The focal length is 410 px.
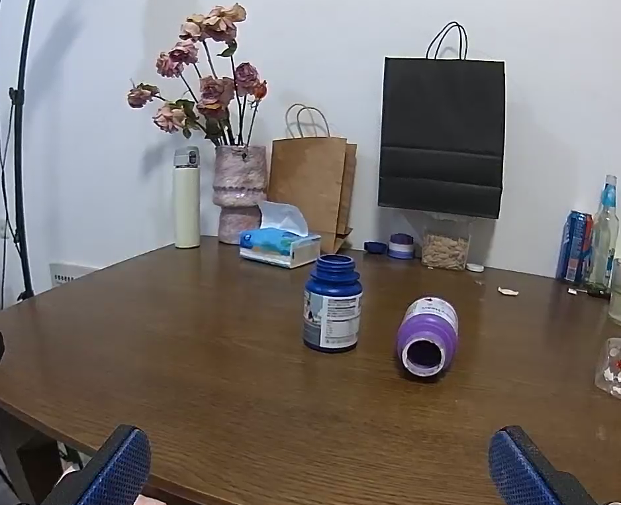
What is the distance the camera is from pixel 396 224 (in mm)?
936

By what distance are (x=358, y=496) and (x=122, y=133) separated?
1.22 metres

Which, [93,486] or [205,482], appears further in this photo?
[205,482]

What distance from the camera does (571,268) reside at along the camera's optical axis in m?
0.78

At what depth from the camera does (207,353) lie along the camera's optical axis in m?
0.42

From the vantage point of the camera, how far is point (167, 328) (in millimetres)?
475

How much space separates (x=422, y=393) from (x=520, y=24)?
2.779 ft

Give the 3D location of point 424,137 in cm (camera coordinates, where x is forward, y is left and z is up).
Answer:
(76.4, -22.2, 23.2)

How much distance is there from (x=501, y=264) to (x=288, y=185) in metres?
0.53

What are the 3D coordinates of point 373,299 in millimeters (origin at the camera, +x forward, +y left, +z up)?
(619, -97, -71)

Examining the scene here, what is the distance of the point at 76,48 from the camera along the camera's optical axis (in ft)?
3.73

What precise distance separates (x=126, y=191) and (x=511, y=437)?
1270mm

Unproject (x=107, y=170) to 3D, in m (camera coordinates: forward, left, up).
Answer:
(1.180, 0.647, 0.279)

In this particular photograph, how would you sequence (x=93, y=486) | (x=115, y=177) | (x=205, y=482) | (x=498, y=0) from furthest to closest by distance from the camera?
(x=115, y=177), (x=498, y=0), (x=205, y=482), (x=93, y=486)

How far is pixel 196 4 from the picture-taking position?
97.3 cm

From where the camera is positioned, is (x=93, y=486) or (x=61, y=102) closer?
(x=93, y=486)

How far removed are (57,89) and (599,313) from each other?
1.71m

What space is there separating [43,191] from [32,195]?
0.286 ft

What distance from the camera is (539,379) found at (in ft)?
1.23

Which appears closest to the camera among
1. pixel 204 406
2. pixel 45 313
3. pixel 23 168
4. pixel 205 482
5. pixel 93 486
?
pixel 93 486

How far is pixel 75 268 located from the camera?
1.31 metres

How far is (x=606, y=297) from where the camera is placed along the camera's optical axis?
69.5cm

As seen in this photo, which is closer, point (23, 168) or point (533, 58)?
point (533, 58)
